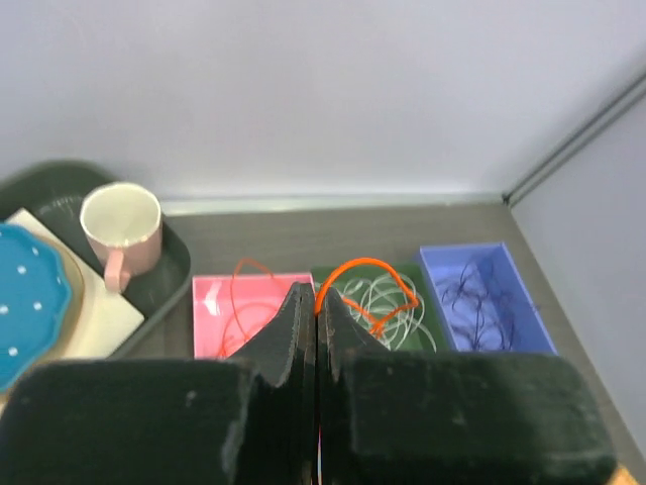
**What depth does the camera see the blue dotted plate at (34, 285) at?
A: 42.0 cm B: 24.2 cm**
A

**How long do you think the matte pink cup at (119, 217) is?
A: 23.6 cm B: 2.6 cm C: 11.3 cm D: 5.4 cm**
C

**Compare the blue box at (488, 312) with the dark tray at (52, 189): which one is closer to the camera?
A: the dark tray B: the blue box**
A

